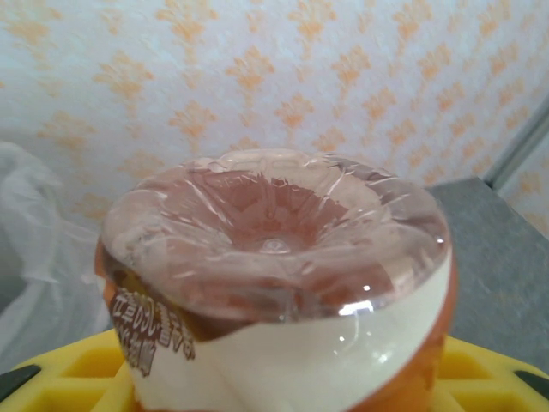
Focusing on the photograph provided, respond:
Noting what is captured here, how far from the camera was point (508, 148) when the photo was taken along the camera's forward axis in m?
0.74

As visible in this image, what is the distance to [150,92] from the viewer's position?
1.257 ft

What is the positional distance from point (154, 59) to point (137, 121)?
7.9cm

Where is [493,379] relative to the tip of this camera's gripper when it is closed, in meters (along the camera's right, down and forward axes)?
(0.039, -0.004, -0.034)

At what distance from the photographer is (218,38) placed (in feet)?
1.20

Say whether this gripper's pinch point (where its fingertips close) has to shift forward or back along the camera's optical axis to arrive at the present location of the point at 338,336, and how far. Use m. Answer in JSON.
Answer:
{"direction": "back", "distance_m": 0.049}

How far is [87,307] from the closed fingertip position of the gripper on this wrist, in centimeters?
18.5

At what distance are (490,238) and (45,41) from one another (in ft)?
2.50

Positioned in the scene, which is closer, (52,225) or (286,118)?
(52,225)

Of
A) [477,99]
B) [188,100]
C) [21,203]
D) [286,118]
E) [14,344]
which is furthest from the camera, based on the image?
[477,99]

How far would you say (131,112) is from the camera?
393mm

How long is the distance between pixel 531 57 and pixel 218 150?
0.54 meters

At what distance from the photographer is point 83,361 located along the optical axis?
0.07 m

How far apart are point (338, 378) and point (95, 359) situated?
0.05m

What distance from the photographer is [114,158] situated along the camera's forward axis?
0.43m

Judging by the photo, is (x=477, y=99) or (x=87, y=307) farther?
(x=477, y=99)

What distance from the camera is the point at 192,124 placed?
431 millimetres

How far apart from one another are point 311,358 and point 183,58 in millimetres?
386

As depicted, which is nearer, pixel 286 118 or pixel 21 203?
pixel 21 203

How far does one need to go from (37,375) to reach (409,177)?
71.8cm

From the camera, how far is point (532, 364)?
0.49 meters

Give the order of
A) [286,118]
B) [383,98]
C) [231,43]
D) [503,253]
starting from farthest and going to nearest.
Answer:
[503,253] → [383,98] → [286,118] → [231,43]

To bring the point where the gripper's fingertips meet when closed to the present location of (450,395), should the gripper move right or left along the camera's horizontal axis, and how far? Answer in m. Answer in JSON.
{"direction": "right", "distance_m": 0.029}

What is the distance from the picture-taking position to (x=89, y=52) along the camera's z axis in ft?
1.09

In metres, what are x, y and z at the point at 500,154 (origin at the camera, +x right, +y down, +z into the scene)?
(0.521, -0.119, 0.756)

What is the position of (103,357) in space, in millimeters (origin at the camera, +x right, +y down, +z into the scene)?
(-34, 31, 69)

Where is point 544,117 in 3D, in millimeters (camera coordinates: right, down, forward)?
(550, -180, 671)
